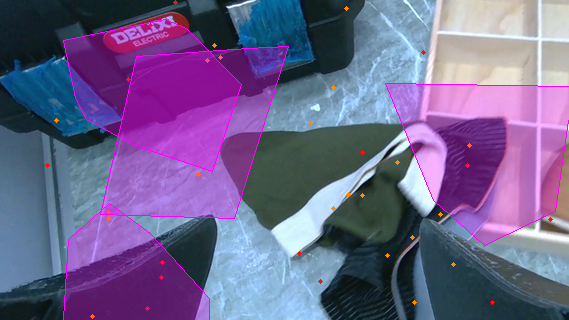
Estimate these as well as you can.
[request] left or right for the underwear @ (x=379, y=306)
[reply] right
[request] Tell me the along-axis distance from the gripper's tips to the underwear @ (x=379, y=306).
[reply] 2.3 centimeters
